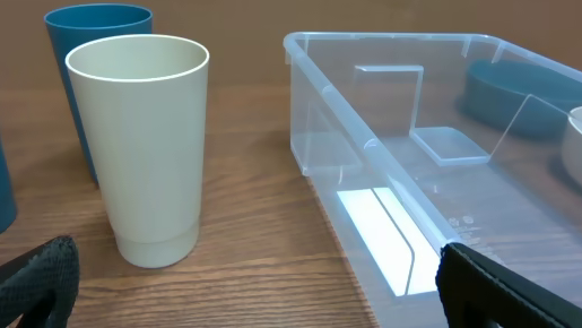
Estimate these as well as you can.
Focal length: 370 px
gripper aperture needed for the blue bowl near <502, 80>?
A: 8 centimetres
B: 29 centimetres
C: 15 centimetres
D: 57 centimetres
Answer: A
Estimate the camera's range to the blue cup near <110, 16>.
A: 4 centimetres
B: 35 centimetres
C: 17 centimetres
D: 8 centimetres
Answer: B
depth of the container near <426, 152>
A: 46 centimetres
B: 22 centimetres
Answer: A
